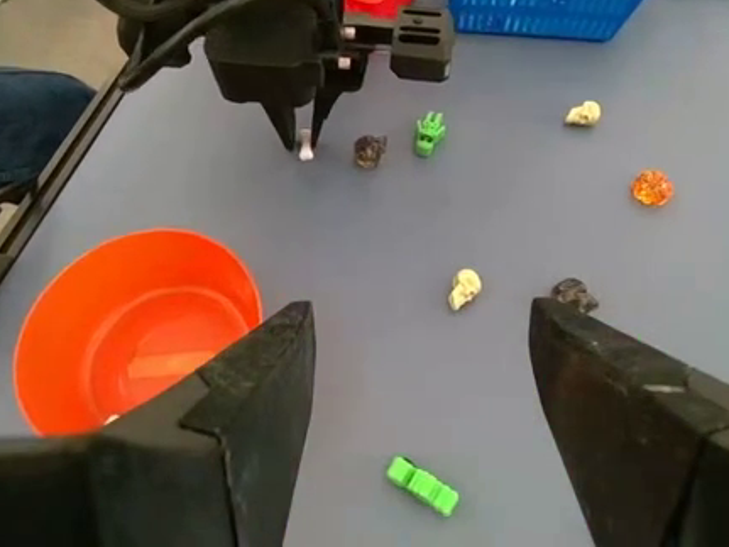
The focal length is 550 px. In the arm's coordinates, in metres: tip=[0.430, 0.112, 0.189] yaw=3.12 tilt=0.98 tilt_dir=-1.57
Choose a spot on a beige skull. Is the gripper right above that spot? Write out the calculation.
Beige skull: pixel (464, 290)
Spot straight below the gripper: (402, 507)
Error right in the picture ≈ 0.038 m
Error up in the picture ≈ 0.109 m
Picture right, in the arm's axes = (cos(yaw), sin(yaw)) = (cos(3.12), sin(3.12)) = (-1.000, 0.022)
Picture up, in the arm's axes = (-sin(yaw), cos(yaw)) = (-0.022, -1.000)
Move = error right × picture right + error up × picture up = 0.038 × (-1.000, 0.022) + 0.109 × (-0.022, -1.000) = (-0.040, -0.108) m
Target = tip + move = (0.430, 0.112) + (-0.040, -0.108) = (0.390, 0.004) m
Length of the move = √((-0.040)² + (-0.108)²) = 0.115 m
Lined up (within 0.02 m)? 0.115 ≥ 0.02, so no
